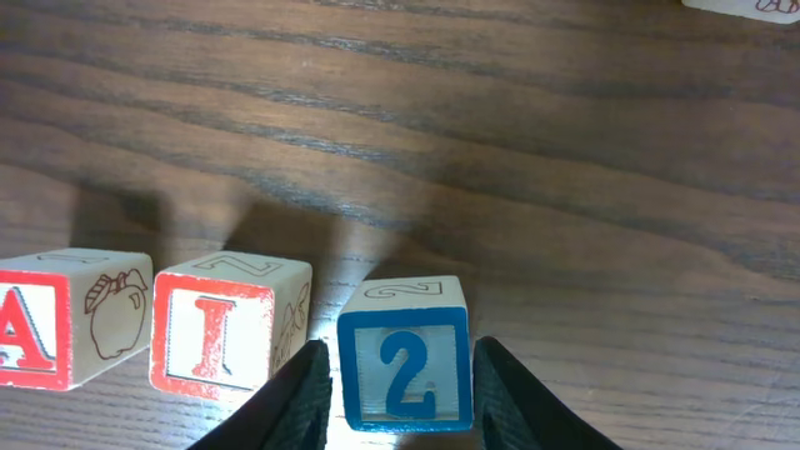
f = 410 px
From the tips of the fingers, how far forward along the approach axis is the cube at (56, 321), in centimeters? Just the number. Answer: 0.6
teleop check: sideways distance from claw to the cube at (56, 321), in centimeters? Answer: left 8.2
